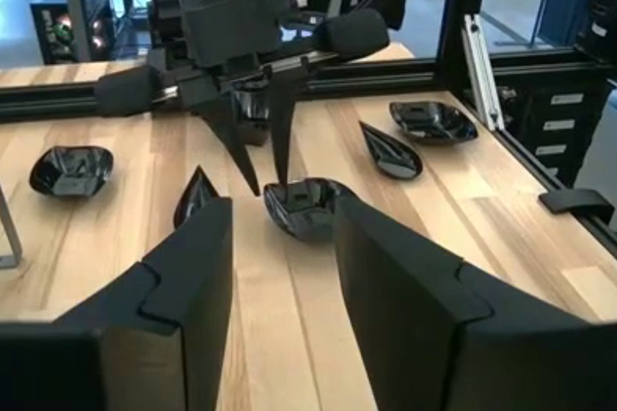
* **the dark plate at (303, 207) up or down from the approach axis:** down
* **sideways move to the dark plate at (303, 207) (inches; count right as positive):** 2
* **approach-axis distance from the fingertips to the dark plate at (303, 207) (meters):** 0.32
